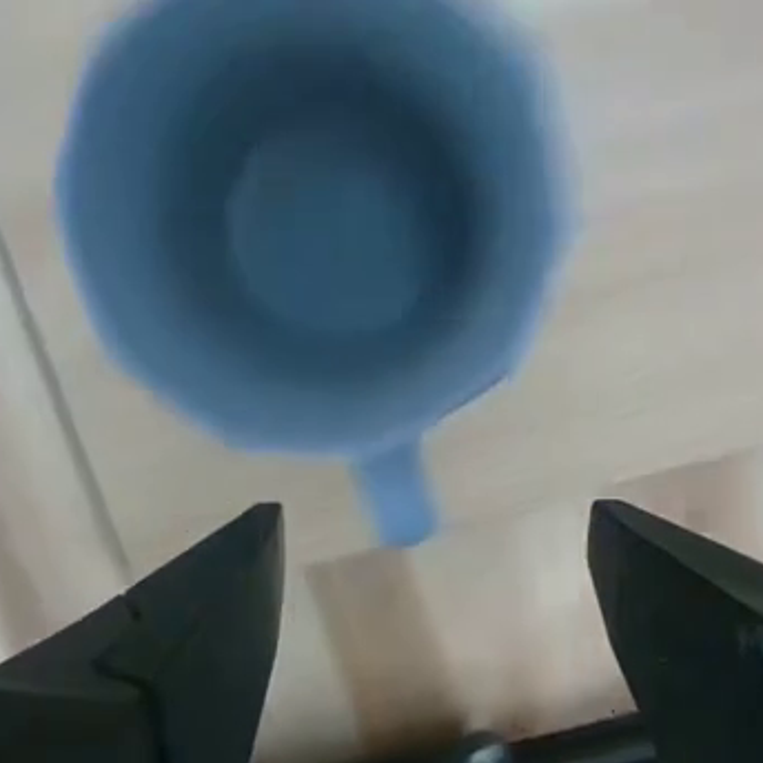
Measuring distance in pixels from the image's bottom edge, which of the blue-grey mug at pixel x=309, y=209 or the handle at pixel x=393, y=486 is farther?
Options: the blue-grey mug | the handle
the blue-grey mug
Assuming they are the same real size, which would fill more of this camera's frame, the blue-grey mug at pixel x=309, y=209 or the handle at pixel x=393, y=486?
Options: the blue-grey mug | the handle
the handle
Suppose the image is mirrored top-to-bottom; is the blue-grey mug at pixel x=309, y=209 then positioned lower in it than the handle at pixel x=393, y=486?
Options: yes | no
yes
